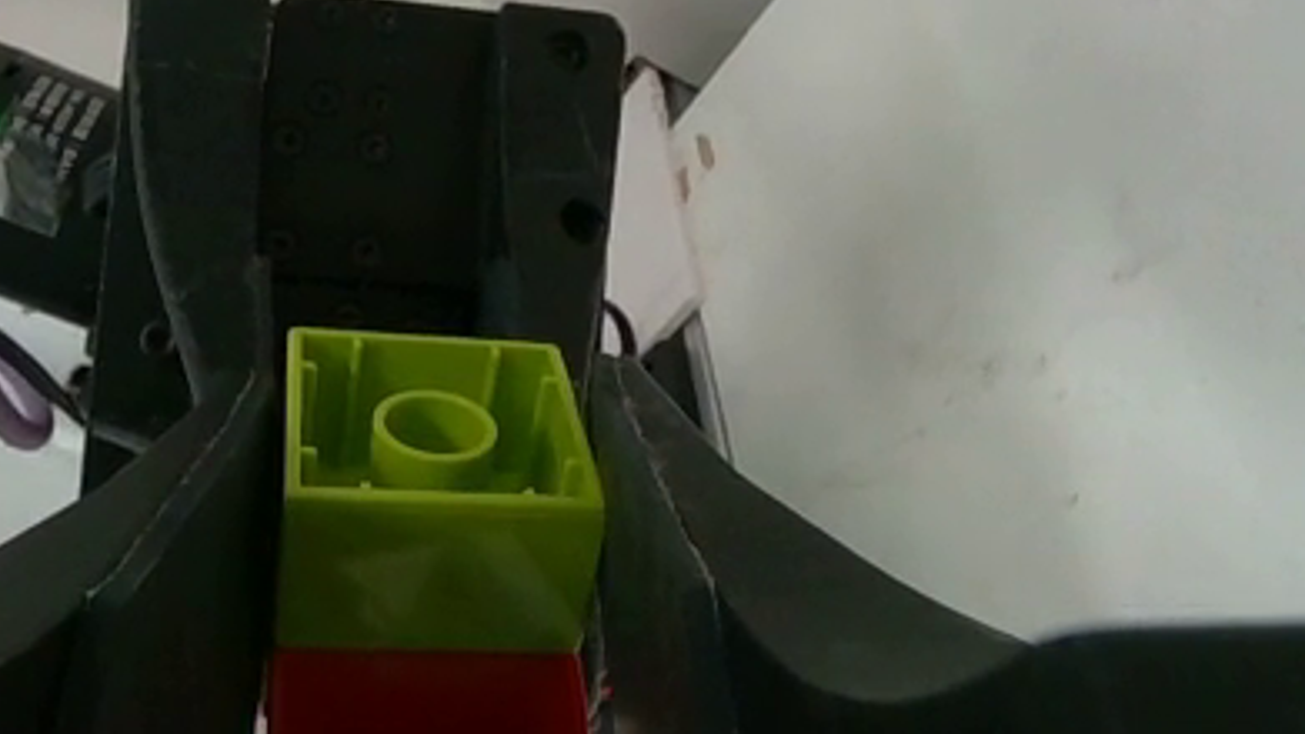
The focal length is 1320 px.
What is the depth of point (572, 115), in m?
0.23
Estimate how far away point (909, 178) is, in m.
0.46
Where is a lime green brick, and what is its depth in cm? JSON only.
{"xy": [438, 505], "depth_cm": 12.4}
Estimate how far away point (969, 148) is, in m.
0.44
